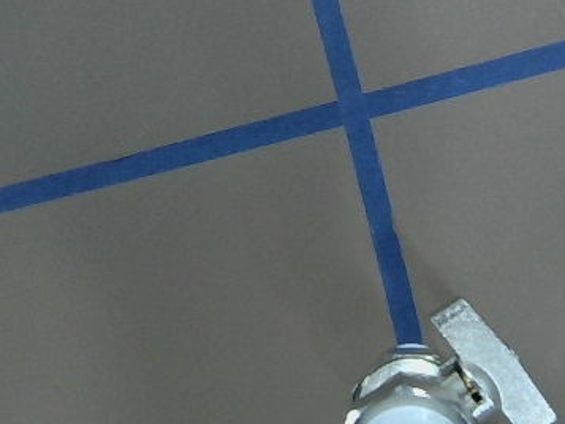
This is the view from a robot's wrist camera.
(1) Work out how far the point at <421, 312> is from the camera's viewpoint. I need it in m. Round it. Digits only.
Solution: 0.28
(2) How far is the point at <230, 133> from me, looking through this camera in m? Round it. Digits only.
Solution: 0.29
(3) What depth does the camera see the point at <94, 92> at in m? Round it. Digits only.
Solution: 0.30
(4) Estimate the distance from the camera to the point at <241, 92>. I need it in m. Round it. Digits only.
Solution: 0.29
